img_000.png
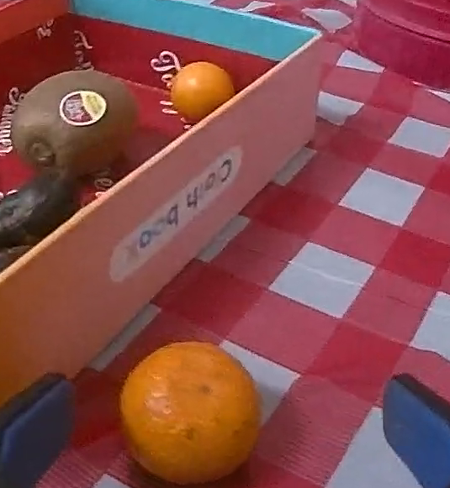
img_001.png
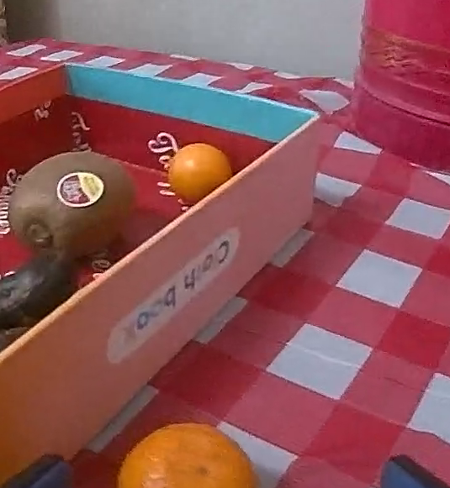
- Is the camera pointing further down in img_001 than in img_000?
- no
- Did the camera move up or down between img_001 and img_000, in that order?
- down
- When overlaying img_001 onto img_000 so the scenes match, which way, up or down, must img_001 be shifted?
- up
